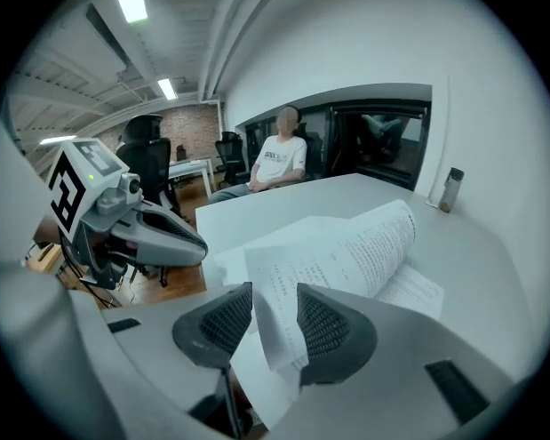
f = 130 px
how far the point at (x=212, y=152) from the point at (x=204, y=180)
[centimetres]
276.5 centimetres

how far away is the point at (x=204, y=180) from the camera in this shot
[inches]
58.4 inches

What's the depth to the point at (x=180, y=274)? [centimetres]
102.6 centimetres

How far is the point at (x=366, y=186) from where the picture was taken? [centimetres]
58.7 centimetres

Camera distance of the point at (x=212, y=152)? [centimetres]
354.6 centimetres

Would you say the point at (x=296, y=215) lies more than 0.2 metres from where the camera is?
yes

